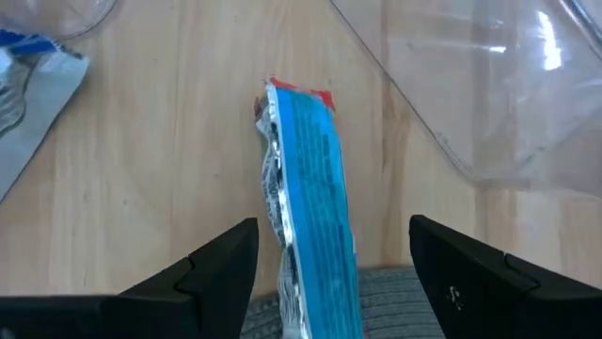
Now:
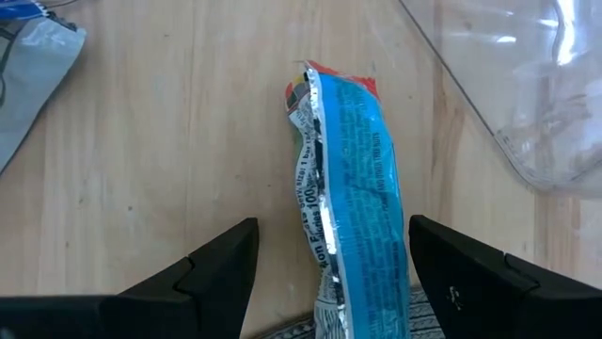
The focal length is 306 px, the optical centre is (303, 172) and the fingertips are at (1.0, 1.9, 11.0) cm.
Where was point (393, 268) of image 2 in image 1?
[339, 245]
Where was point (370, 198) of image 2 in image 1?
[320, 189]
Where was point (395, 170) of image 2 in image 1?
[342, 166]
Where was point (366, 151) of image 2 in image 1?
[317, 150]
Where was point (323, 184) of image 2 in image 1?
[281, 178]
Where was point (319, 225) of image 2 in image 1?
[279, 213]
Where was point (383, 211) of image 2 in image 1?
[331, 200]
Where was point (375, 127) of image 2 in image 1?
[325, 131]
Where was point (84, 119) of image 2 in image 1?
[88, 129]
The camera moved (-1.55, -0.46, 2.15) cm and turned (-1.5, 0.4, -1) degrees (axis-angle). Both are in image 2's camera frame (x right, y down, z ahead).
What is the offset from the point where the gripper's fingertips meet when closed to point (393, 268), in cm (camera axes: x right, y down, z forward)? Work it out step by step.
Same point in image 1: (339, 245)
Lens distortion: small
Without the rotation = (339, 245) rotated by (1.5, -0.4, 1) degrees = (335, 237)
Parallax in x = 335 - 393 = -58 px
Pixels from centre = 335 - 303 = 32 px
Depth = (focal length * move right - pixels from centre * move ahead) / parallax = (306 * (-1.55) - 32 * 2.15) / (-58) = (-474.3 - 68.8) / (-58) = -543.1 / (-58) = 9.4 cm
Right of the camera = (x - centre x) * depth / focal length = (393 - 303) * 9.4 / 306 = 2.8 cm
Down from the camera = (y - centre y) * depth / focal length = (268 - 172) * 9.4 / 306 = 2.9 cm
Offset = (right, down, depth) - fingertips = (2.8, 2.9, 9.4) - (1.0, 1.9, 11.0) = (1.8, 1.0, -1.6) cm
Between the fingers? yes
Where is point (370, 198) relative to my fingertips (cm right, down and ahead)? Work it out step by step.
Same point in image 1: (320, 189)
Lens distortion: small
Without the rotation = (320, 189) rotated by (1.5, -0.4, 1) degrees = (318, 181)
Parallax in x = 318 - 370 = -52 px
Pixels from centre = 318 - 303 = 15 px
Depth = (focal length * move right - pixels from centre * move ahead) / parallax = (306 * (-1.55) - 15 * 2.15) / (-52) = (-474.3 - 32.25) / (-52) = -506.55 / (-52) = 9.7 cm
Right of the camera = (x - centre x) * depth / focal length = (370 - 303) * 9.7 / 306 = 2.1 cm
Down from the camera = (y - centre y) * depth / focal length = (198 - 172) * 9.7 / 306 = 0.8 cm
Offset = (right, down, depth) - fingertips = (2.1, 0.8, 9.7) - (1.0, 1.9, 11.0) = (1.1, -1.1, -1.3) cm
Between the fingers? maybe
